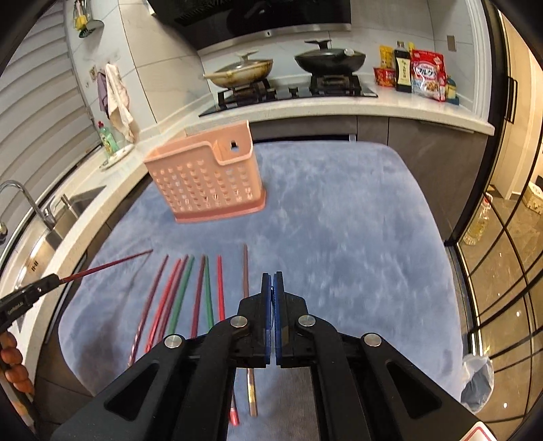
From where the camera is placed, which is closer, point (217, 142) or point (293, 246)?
point (293, 246)

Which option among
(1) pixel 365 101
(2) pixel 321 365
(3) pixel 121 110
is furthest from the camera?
(3) pixel 121 110

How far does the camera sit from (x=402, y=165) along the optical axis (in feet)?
1.278

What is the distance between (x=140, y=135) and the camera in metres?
0.789

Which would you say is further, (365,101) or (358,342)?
(365,101)

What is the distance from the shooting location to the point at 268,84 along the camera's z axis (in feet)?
3.027

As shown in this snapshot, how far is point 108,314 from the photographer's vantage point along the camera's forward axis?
0.262m

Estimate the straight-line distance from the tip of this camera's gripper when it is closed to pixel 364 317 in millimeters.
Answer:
149

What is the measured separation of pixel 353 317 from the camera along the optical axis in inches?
8.43

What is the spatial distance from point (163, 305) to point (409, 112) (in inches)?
33.46

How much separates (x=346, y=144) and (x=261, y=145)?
234mm

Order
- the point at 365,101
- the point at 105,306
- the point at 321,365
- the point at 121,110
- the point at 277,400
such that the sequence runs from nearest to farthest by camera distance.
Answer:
the point at 321,365 < the point at 277,400 < the point at 105,306 < the point at 365,101 < the point at 121,110

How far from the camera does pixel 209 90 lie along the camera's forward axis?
110.6 cm

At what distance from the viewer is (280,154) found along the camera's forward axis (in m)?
0.501

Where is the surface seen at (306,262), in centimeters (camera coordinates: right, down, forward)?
(4.6, 4.6, 27.9)

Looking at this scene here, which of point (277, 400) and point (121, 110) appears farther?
point (121, 110)

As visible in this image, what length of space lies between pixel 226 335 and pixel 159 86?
3.512ft

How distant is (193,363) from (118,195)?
2.005ft

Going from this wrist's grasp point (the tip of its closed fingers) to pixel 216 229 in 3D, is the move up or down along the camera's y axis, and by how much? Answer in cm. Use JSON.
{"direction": "up", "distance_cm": 3.5}

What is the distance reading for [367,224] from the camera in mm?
301

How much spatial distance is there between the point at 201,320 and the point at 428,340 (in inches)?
11.21

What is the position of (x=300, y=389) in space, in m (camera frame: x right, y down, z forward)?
(0.029, 0.168, 0.171)

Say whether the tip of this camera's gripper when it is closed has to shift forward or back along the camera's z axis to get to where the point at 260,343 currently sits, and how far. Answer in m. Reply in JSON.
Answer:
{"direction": "back", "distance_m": 0.058}

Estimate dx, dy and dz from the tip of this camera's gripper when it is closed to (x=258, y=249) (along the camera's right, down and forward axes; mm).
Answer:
(-22, -5, 180)

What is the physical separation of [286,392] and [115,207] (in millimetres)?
604

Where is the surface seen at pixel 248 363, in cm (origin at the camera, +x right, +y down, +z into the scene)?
(-0.9, 5.0, 6.7)

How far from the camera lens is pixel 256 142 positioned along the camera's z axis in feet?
2.518
